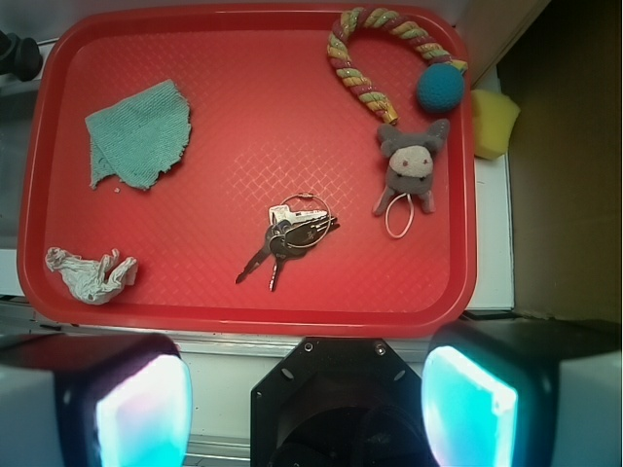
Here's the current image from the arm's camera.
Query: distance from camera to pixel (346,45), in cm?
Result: 29.6 cm
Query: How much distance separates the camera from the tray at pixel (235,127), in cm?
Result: 30.0 cm
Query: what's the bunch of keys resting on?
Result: The red tray
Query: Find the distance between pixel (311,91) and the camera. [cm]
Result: 30.1 cm
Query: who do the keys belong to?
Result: Can't tell who owns the keys from a photo.
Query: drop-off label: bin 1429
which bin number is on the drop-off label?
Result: Bin 1429
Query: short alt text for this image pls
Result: Red tray holding assorted small items, seen from above
